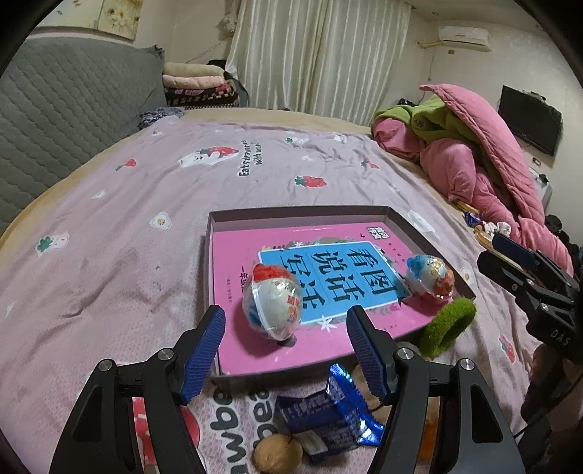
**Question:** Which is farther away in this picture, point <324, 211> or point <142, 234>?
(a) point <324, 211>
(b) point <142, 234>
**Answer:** (a) point <324, 211>

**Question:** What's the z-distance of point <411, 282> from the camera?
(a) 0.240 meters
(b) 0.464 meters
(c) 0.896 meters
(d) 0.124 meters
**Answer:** (a) 0.240 meters

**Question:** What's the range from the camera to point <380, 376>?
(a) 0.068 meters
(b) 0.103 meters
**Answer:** (a) 0.068 meters

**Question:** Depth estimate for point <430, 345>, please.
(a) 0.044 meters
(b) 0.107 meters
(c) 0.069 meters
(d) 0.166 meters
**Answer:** (d) 0.166 meters

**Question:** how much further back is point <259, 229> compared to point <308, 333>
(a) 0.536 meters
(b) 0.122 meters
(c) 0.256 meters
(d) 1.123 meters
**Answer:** (b) 0.122 meters

